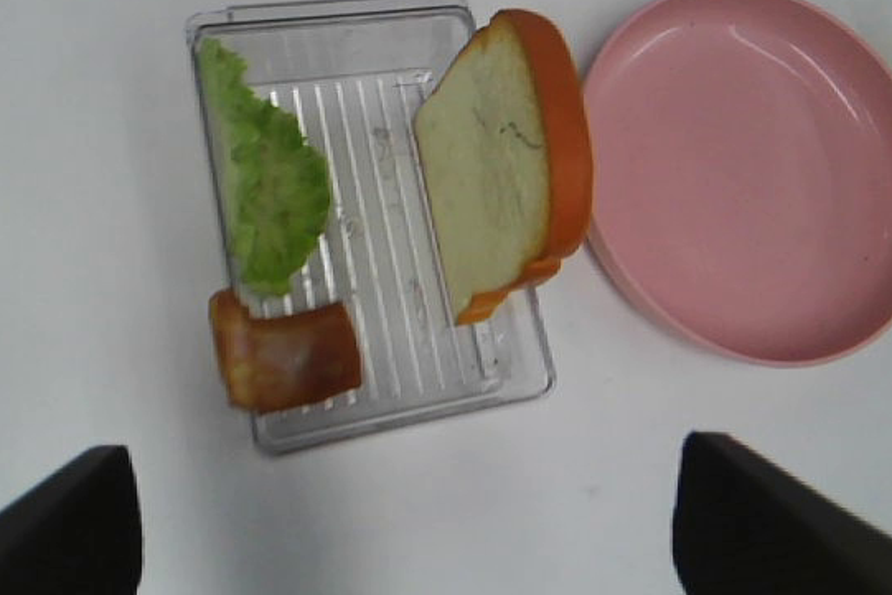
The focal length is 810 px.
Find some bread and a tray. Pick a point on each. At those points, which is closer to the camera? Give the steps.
Bread: pixel (502, 132), depth ≈ 31.8 cm
Tray: pixel (352, 66), depth ≈ 41.5 cm
Comparison: 31.8 < 41.5
Closer: bread
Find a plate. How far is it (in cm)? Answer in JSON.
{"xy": [762, 218], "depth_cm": 45.1}
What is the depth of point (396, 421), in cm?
38.6
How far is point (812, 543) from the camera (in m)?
0.09
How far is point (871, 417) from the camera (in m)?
0.44
